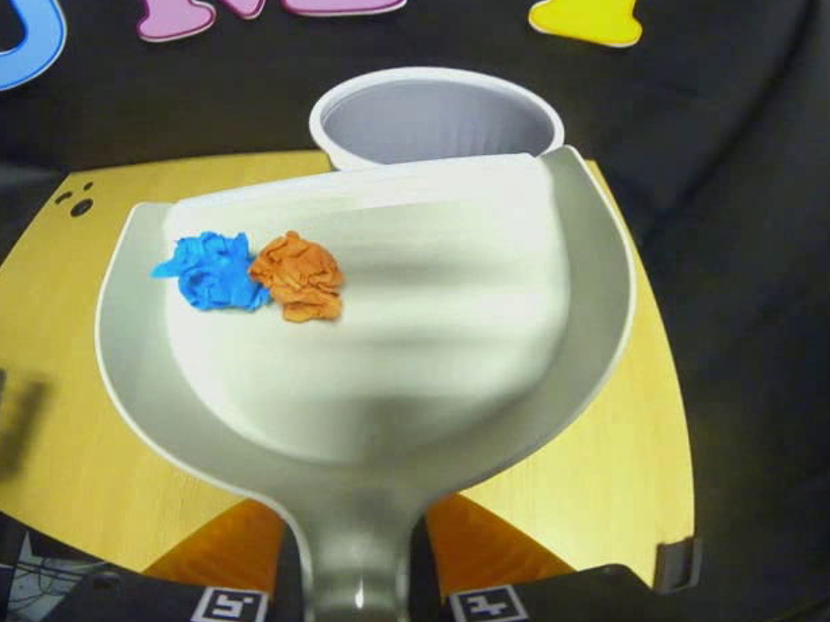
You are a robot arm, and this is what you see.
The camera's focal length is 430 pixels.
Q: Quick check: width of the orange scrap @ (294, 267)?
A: 2.9cm.
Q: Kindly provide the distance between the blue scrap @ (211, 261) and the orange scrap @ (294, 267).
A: 4.0cm.
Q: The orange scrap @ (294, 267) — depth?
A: 17.0cm.
